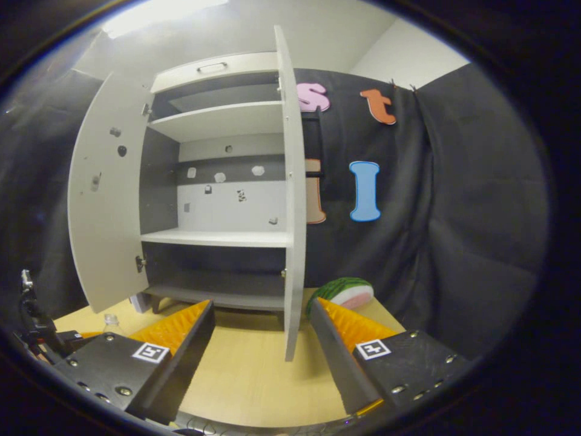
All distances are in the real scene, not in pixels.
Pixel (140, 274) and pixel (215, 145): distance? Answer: 63.0 centimeters
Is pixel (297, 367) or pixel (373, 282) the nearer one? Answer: pixel (297, 367)
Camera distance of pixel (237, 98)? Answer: 63.0 centimeters
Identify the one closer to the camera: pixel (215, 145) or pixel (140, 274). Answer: pixel (140, 274)
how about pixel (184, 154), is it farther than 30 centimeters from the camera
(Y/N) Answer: Y
